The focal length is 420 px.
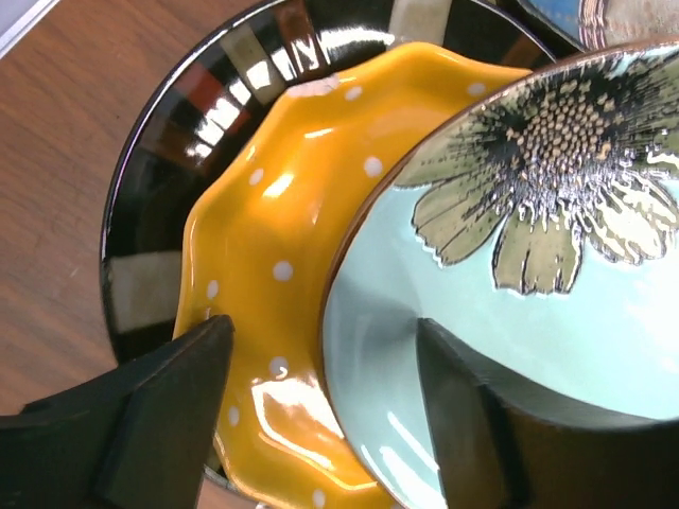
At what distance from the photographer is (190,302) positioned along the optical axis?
0.447ft

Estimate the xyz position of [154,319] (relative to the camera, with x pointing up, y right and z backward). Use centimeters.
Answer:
(-2.2, -6.9, -14.7)

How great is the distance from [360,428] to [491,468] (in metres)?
0.08

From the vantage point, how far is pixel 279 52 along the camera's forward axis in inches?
5.57

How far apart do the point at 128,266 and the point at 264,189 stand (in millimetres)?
54

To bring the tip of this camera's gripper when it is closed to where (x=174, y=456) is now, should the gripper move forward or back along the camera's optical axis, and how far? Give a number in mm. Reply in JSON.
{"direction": "back", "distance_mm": 51}

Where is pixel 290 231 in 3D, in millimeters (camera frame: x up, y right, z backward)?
(10, -21, -156)

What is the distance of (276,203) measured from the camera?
0.15 m

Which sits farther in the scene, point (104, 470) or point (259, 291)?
point (259, 291)

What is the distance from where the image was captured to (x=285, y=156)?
0.482 feet

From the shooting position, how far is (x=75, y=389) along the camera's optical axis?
0.08 metres

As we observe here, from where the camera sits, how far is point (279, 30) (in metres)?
0.14

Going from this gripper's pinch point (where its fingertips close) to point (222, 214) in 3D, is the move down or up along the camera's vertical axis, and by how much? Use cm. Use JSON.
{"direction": "up", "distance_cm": 3.9}

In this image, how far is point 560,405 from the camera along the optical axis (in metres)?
0.07

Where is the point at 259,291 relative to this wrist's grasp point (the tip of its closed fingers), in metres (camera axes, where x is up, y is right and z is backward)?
(0.012, -0.024, -0.005)

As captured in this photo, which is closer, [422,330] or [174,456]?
[174,456]

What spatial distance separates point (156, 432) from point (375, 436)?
0.283ft

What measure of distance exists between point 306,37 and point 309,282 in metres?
0.09

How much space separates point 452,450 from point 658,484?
0.07 m

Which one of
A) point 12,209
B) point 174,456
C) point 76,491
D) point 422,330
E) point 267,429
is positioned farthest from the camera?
point 12,209

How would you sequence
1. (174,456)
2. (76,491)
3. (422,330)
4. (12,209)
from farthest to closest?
(12,209)
(422,330)
(174,456)
(76,491)

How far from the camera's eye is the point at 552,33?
0.549 ft

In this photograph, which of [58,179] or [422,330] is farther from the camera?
[58,179]

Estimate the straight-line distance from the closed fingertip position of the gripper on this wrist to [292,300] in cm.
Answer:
1.9

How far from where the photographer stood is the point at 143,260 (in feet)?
0.47

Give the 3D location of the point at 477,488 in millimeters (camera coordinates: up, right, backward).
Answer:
(-47, 27, -83)

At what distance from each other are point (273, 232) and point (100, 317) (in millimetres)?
102
